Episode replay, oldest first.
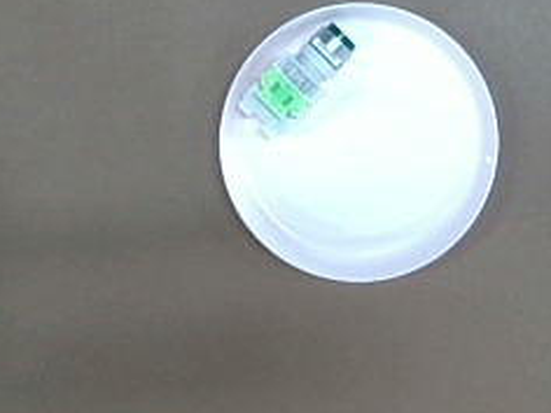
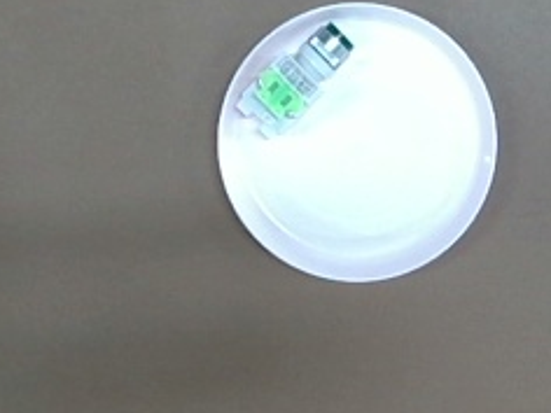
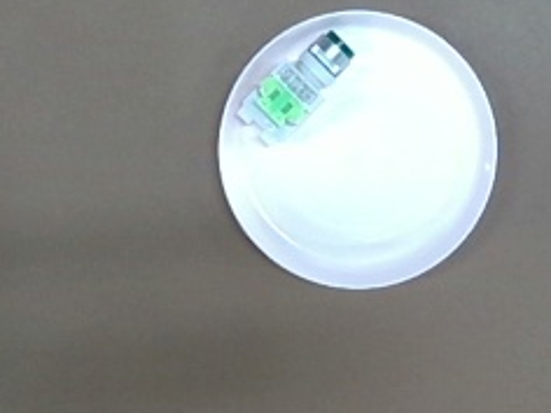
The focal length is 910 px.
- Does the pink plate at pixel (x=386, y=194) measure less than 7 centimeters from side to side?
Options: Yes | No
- No
